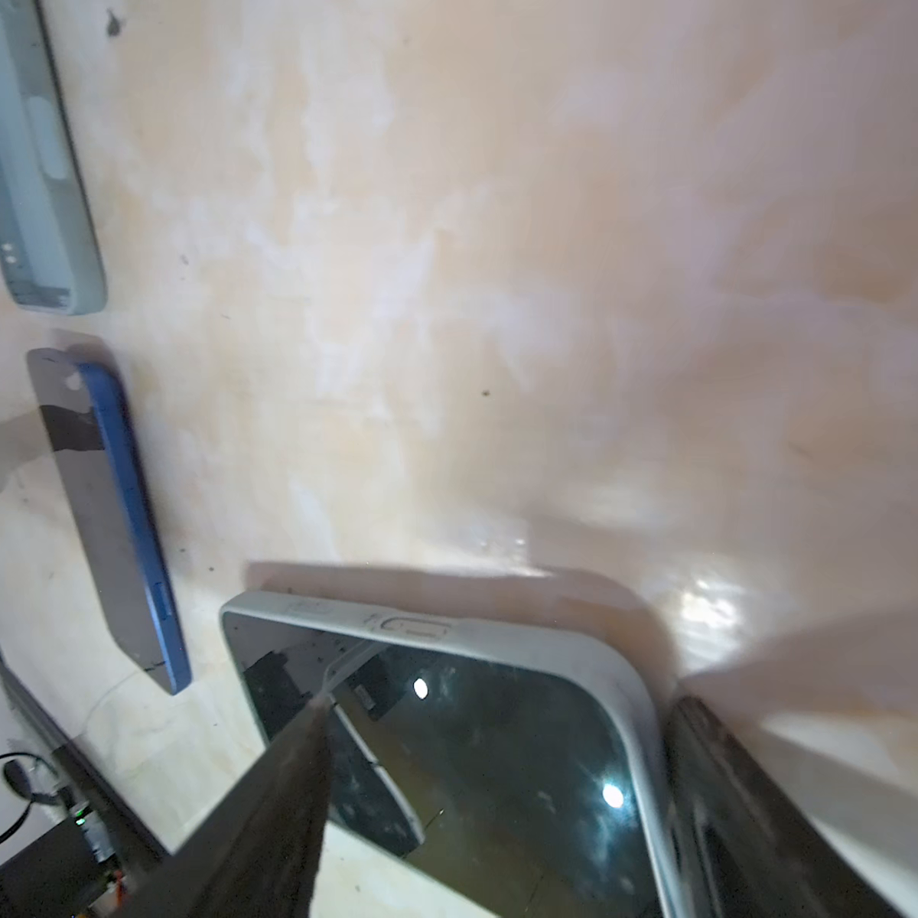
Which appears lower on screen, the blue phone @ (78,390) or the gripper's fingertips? The gripper's fingertips are lower in the image.
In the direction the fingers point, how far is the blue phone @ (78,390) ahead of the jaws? Roughly 12.2cm.
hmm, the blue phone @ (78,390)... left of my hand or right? Confirmed: left.
